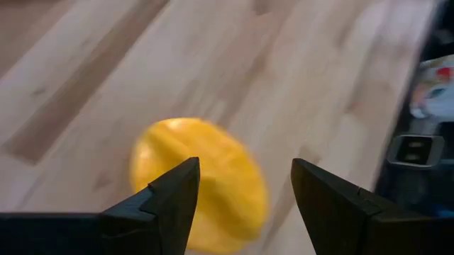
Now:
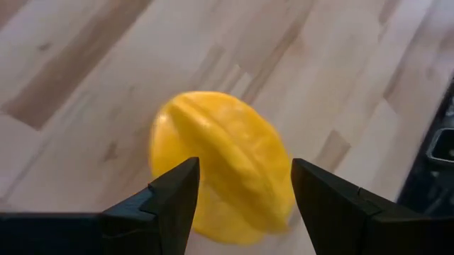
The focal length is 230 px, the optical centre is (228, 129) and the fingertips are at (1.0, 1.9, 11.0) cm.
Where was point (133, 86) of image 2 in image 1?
[120, 119]
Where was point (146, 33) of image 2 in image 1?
[131, 72]
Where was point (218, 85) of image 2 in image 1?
[196, 113]
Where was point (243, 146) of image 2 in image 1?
[218, 165]
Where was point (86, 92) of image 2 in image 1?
[78, 127]
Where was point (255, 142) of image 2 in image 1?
[229, 162]
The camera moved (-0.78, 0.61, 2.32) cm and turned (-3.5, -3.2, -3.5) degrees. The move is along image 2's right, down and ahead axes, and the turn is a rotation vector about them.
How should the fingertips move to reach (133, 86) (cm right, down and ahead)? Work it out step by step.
In image 1: (120, 119)
Lens distortion: small
With the camera's turn undone = (120, 119) rotated by (3.5, 3.2, 3.5) degrees = (136, 99)
Shift in y = 99 − 86 = 13 px
Pixels from centre = 99 − 129 = -30 px
Depth = (focal length × move down − pixels from centre × move ahead) / shift = (230 × 0.61 − (-30) × 2.32) / 13 = (140.3 − (-69.6)) / 13 = 209.9 / 13 = 16.1 cm
Right of the camera = (x − centre x) × depth / focal length = (133 − 228) × 16.1 / 230 = -6.7 cm
Down from the camera = (y − centre y) × depth / focal length = (86 − 129) × 16.1 / 230 = -3.0 cm
Offset = (right, down, depth) − fingertips = (-6.7, -3.0, 16.1) − (1.0, 1.9, 11.0) = (-7.7, -4.9, 5.1) cm
Between the fingers? no
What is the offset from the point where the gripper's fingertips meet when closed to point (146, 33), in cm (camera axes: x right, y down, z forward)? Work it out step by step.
In image 1: (131, 72)
Lens distortion: small
With the camera's turn undone = (131, 72) rotated by (3.5, 3.2, 3.5) degrees = (148, 53)
Shift in y = 53 − 33 = 20 px
Pixels from centre = 53 − 129 = -76 px
Depth = (focal length × move down − pixels from centre × move ahead) / shift = (230 × 0.61 − (-76) × 2.32) / 20 = (140.3 − (-176.32)) / 20 = 316.62 / 20 = 15.8 cm
Right of the camera = (x − centre x) × depth / focal length = (146 − 228) × 15.8 / 230 = -5.6 cm
Down from the camera = (y − centre y) × depth / focal length = (33 − 129) × 15.8 / 230 = -6.6 cm
Offset = (right, down, depth) − fingertips = (-5.6, -6.6, 15.8) − (1.0, 1.9, 11.0) = (-6.6, -8.5, 4.8) cm
Between the fingers? no
